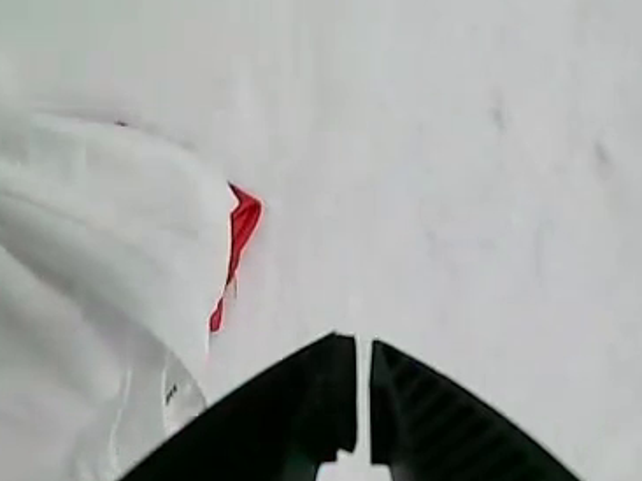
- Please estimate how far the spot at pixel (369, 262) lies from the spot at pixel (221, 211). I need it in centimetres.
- About 5.4 centimetres.
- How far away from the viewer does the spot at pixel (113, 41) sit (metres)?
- Around 0.301 metres.
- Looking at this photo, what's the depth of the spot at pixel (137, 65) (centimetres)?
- Estimated at 29.7 centimetres.
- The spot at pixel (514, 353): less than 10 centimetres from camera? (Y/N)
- N
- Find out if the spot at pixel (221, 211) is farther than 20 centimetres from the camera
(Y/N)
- Y
